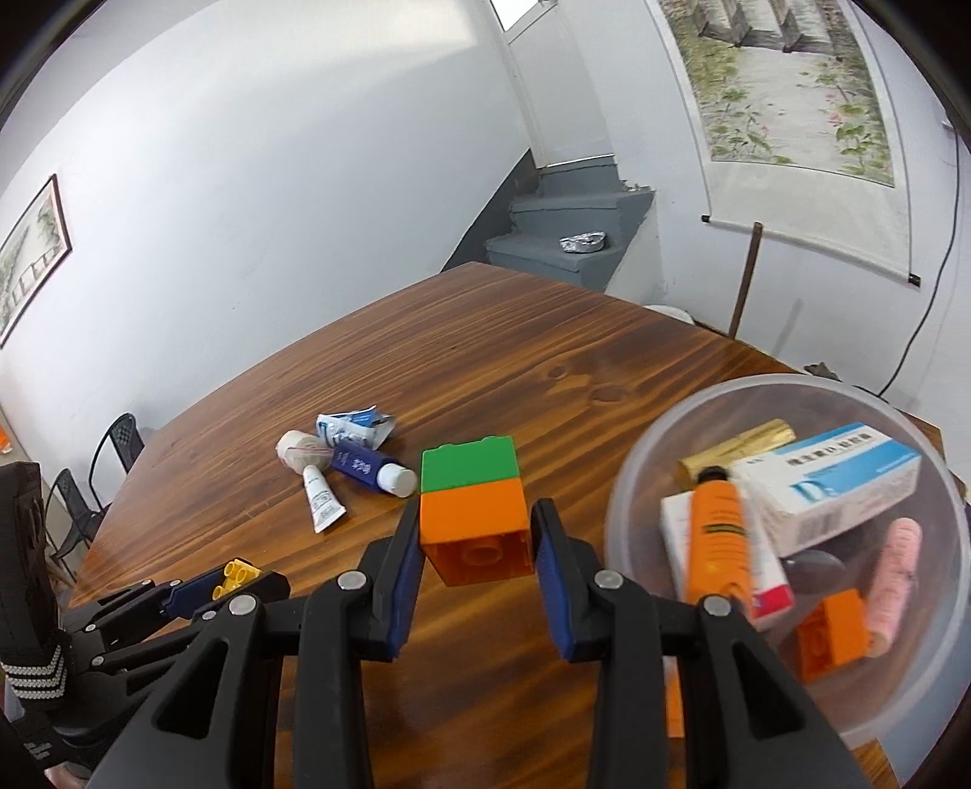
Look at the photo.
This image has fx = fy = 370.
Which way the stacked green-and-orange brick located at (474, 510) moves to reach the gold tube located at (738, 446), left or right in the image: right.
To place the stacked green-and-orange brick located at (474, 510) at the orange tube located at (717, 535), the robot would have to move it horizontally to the right in the image.
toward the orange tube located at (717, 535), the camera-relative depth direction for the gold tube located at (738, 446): closer
